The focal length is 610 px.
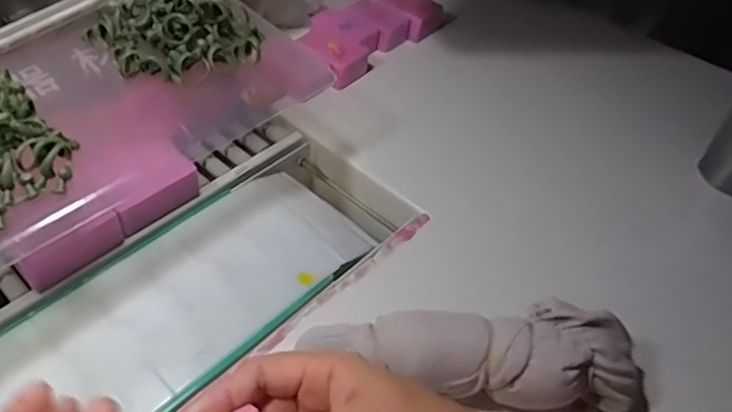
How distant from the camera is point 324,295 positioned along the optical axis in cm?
45.2

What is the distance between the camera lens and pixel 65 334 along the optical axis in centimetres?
38.9

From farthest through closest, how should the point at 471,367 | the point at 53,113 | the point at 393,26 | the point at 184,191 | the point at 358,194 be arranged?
the point at 393,26 → the point at 358,194 → the point at 184,191 → the point at 53,113 → the point at 471,367

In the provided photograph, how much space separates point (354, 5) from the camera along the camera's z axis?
2.185 feet

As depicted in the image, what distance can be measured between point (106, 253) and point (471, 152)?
1.392 ft

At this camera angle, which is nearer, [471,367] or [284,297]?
[471,367]

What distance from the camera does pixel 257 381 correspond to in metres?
0.307

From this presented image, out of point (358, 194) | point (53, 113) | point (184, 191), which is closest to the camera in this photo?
point (53, 113)

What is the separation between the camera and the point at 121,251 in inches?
17.72

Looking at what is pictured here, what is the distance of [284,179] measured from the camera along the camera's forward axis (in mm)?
526

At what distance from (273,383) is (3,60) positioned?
0.311 meters

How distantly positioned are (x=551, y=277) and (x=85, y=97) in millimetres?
589

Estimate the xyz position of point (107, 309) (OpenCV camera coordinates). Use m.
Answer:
(-0.176, 0.071, 0.405)

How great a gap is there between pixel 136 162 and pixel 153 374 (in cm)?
16.5

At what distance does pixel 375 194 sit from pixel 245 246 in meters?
0.143

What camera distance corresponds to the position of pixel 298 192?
512mm

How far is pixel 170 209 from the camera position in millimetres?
471

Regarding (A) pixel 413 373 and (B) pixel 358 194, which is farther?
(B) pixel 358 194

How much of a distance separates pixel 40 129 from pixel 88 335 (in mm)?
138

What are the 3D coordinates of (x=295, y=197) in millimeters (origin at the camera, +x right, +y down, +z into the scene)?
(-59, -7, 504)

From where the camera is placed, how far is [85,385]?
1.230 feet

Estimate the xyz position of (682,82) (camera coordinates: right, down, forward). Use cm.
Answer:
(36.6, -14.4, 73.5)

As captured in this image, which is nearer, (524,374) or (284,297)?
(524,374)
